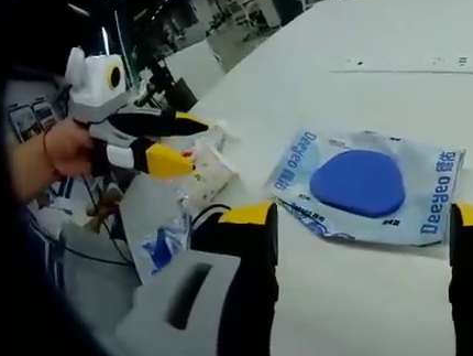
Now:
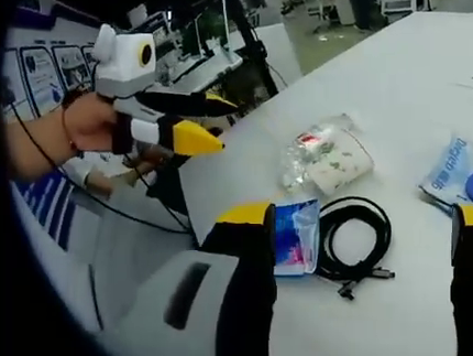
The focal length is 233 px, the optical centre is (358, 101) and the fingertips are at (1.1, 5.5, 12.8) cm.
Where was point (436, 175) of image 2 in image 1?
[277, 175]
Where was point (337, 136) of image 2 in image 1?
[202, 148]
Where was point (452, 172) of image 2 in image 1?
[296, 170]
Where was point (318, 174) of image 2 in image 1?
[188, 187]
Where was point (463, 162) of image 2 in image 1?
[310, 158]
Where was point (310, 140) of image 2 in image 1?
[186, 156]
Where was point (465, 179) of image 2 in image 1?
[309, 176]
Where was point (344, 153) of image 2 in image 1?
[204, 164]
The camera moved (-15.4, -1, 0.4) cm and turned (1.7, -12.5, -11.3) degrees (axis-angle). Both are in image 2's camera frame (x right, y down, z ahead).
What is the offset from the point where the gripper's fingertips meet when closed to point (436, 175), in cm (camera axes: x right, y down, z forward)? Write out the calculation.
Same point in image 1: (277, 175)
Lens distortion: too large to triangulate
Depth by eye ≈ 27.3 cm
Right of the camera ≈ 9.8 cm
Down from the camera ≈ 9.4 cm
Offset = (right, down, depth) - fingertips = (9.8, 9.4, 27.3) - (1.1, 5.5, 12.8) = (8.7, 3.9, 14.5) cm
Between the fingers? no
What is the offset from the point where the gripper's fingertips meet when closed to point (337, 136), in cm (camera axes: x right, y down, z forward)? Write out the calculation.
Same point in image 1: (202, 148)
Lens distortion: too large to triangulate
Depth by eye ≈ 33.4 cm
Right of the camera ≈ -3.2 cm
Down from the camera ≈ 5.0 cm
Offset = (right, down, depth) - fingertips = (-3.2, 5.0, 33.4) - (1.1, 5.5, 12.8) = (-4.3, -0.5, 20.6) cm
Between the fingers? no
